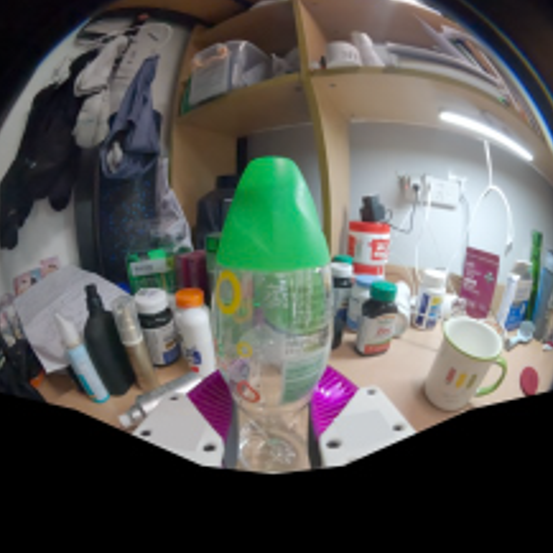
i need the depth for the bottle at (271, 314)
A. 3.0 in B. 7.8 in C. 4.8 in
A. 3.0 in
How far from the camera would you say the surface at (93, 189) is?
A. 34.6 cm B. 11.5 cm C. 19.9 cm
A. 34.6 cm
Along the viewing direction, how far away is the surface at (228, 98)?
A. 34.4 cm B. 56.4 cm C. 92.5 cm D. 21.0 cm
A. 34.4 cm
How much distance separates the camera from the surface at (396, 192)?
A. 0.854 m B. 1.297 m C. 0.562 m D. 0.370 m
C. 0.562 m
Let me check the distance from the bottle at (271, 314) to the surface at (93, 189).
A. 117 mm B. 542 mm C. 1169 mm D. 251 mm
B. 542 mm
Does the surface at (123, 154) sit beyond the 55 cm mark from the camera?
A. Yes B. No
B. No
